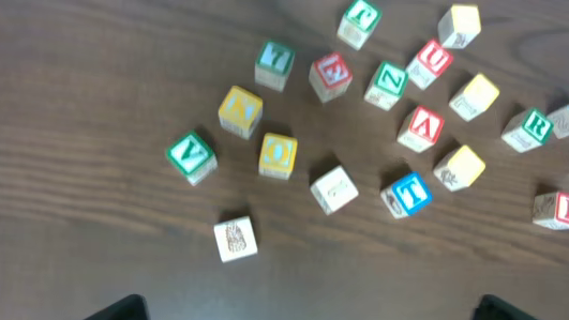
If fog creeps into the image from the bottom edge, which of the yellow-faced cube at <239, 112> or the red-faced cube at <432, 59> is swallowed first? The yellow-faced cube
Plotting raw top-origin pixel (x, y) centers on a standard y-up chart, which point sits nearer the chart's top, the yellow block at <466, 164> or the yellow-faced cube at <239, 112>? The yellow block
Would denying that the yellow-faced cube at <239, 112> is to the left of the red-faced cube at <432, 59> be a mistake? Yes
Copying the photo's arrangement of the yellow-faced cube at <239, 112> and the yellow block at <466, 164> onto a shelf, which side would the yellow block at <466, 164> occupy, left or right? Right
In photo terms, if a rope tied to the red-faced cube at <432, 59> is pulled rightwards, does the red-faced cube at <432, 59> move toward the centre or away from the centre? Away from the centre
